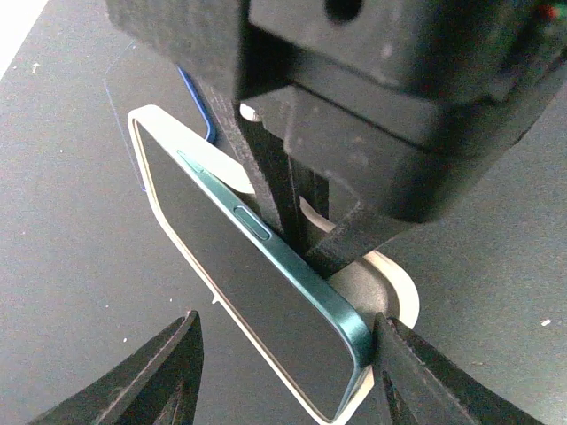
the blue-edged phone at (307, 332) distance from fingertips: 12 millimeters
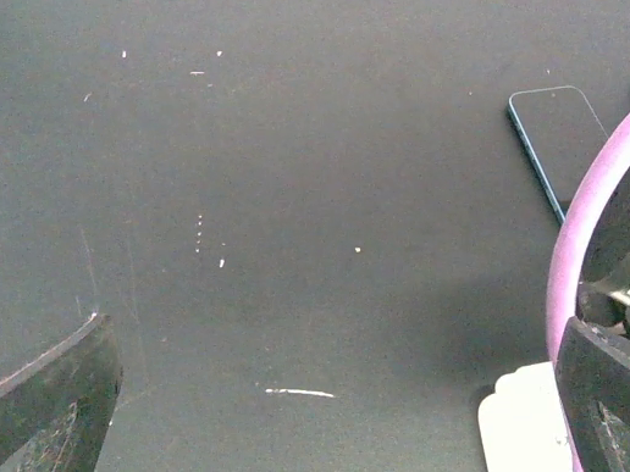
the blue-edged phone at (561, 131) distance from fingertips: 377 millimeters
